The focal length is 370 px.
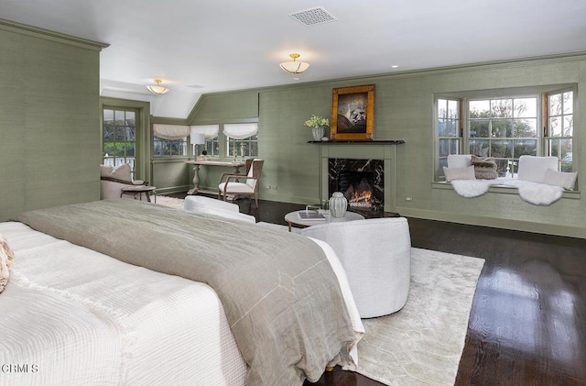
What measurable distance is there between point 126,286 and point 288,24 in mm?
3289

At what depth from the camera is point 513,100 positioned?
608cm

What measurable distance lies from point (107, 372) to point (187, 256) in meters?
0.58

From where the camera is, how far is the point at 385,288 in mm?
2582

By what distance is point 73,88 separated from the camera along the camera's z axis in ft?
14.5

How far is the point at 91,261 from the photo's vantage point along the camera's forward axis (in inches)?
65.0

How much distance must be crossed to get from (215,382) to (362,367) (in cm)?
98

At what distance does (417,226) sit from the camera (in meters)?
5.66

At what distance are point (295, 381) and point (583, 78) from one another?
5.51 metres

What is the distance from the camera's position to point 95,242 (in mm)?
1850

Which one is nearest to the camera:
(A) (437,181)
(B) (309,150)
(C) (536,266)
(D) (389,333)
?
(D) (389,333)

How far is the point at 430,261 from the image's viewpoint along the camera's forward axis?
390cm

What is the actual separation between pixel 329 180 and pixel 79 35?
4591mm

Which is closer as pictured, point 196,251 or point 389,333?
point 196,251

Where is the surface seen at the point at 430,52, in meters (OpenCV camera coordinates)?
(1.84, -1.87, 4.98)

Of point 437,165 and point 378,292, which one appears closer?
point 378,292

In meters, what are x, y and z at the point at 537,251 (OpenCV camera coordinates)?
(2.83, 0.68, 4.32)

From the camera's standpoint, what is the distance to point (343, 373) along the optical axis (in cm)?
199

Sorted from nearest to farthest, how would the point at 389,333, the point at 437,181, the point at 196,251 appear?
the point at 196,251
the point at 389,333
the point at 437,181

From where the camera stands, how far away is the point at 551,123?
5656mm

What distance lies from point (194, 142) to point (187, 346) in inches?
324

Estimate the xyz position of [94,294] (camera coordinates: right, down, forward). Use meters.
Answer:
(-0.69, 0.35, 1.29)

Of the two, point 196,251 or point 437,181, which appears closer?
point 196,251
